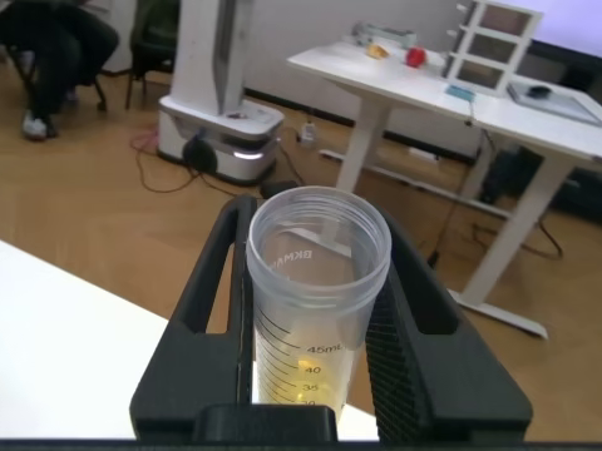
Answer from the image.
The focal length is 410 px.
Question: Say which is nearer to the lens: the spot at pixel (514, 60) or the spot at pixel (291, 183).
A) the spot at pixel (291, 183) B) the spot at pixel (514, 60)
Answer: B

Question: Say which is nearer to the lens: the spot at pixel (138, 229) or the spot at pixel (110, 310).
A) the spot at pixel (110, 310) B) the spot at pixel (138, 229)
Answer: A

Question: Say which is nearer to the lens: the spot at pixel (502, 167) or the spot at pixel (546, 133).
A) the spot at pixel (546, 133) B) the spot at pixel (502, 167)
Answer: A

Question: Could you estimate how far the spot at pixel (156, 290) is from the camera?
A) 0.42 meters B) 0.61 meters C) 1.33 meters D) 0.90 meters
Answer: C

